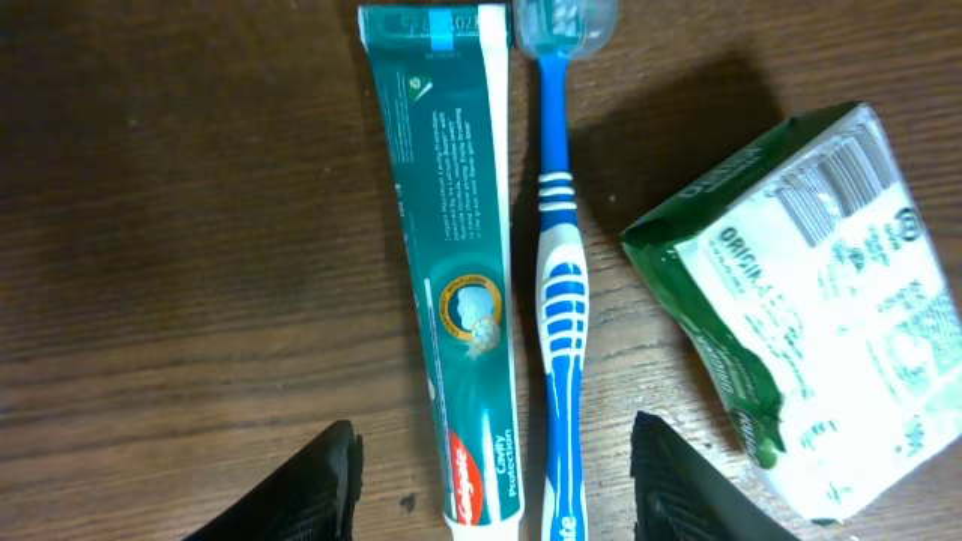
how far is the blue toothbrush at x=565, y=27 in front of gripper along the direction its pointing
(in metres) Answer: The blue toothbrush at x=565, y=27 is 0.051 metres ahead.
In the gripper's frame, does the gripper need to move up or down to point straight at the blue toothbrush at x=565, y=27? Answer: It's up.
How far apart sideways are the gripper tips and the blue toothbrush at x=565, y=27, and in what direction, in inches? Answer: About 0.8 inches to the right.
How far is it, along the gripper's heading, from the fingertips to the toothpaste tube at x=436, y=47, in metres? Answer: Approximately 0.049 metres.
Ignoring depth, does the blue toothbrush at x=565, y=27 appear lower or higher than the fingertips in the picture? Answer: The blue toothbrush at x=565, y=27 is higher in the picture.
